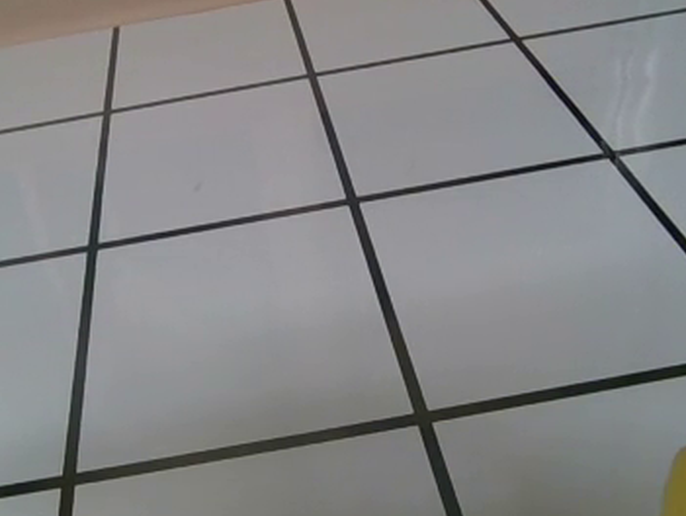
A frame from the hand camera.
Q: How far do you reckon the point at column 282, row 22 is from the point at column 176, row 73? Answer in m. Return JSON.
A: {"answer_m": 0.069}
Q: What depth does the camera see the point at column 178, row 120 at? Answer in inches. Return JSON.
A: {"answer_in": 13.7}
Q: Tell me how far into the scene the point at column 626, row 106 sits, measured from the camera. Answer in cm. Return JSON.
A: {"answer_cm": 32.6}
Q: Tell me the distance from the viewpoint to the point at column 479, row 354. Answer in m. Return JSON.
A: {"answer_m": 0.235}
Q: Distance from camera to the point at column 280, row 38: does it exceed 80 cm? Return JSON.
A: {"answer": false}
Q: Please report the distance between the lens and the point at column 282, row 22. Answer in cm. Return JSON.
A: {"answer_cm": 41.2}
